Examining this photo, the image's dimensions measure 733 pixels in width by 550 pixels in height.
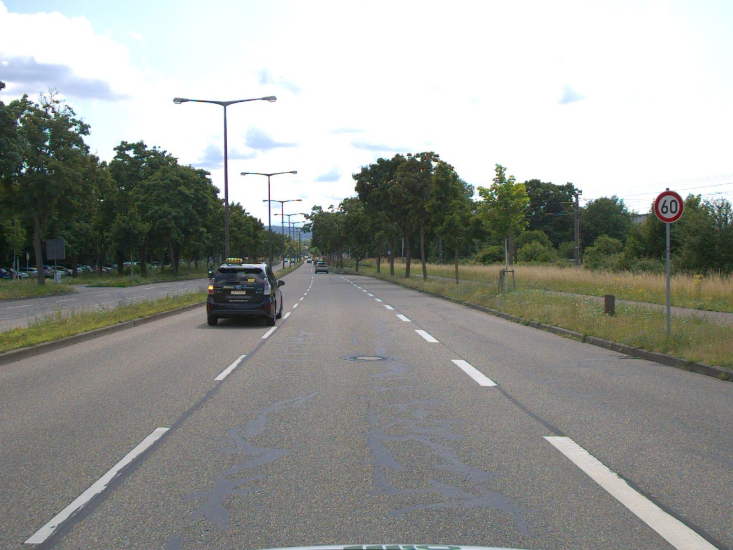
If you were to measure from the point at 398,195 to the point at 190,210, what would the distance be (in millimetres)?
31340

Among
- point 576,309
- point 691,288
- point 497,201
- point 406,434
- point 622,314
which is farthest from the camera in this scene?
point 497,201

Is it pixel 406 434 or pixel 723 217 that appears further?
pixel 723 217

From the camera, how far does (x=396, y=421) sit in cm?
755

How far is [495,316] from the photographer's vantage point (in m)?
23.7

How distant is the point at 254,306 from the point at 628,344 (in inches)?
339

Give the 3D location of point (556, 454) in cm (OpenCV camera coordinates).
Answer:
(163, 147, 635)

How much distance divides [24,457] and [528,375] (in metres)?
7.28

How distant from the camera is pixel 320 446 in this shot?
6568 millimetres

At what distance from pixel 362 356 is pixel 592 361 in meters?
4.03

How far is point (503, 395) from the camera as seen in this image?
9.32 metres

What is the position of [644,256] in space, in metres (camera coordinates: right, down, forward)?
(18.72, -1.19, 49.83)

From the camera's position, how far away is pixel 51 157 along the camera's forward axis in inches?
1827

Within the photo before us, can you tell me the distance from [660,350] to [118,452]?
10678 mm

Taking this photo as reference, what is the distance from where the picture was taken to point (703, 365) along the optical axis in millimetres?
12200

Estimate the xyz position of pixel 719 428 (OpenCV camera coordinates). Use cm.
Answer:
(362, 150, 762)

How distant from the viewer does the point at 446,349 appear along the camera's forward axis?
14539mm

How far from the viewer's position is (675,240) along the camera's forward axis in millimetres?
51694

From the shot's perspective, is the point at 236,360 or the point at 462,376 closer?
the point at 462,376

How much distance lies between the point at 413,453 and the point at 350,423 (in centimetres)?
129

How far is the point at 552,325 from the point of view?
19.4 m

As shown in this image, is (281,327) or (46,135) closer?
(281,327)

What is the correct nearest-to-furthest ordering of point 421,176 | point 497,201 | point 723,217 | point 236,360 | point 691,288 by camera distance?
point 236,360 < point 691,288 < point 497,201 < point 723,217 < point 421,176
